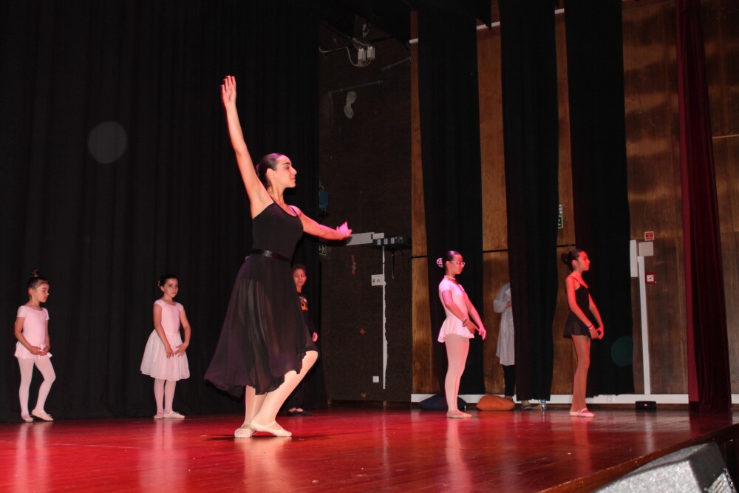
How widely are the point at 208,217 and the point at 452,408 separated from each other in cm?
367

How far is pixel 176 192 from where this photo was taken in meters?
8.32

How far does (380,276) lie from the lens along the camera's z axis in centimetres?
1105

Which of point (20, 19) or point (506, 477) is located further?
point (20, 19)

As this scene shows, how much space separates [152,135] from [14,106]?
5.05 feet

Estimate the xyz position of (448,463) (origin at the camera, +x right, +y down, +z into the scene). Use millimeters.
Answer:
(298, 813, 2832)

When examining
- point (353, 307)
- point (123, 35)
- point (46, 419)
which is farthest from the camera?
point (353, 307)

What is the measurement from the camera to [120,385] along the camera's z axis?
749cm

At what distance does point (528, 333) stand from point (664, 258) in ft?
6.12

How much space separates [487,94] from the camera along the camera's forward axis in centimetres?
1048

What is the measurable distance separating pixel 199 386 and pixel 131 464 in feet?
18.4

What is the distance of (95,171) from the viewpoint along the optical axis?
748 cm

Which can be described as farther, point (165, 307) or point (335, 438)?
point (165, 307)

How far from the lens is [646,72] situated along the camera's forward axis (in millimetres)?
9406

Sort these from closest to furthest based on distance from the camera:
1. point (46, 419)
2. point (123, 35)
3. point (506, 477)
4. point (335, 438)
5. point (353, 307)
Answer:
point (506, 477) → point (335, 438) → point (46, 419) → point (123, 35) → point (353, 307)

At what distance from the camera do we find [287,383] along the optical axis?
12.5 feet

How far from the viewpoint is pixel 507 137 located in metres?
9.47

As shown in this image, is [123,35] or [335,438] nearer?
[335,438]

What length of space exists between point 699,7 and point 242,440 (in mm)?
7349

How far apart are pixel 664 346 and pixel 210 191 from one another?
5624mm

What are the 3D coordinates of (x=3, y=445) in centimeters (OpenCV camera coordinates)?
(-190, 103, 391)

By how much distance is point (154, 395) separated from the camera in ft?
25.5

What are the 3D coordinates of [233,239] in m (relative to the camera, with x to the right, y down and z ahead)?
(-1.62, -0.09, 8.99)
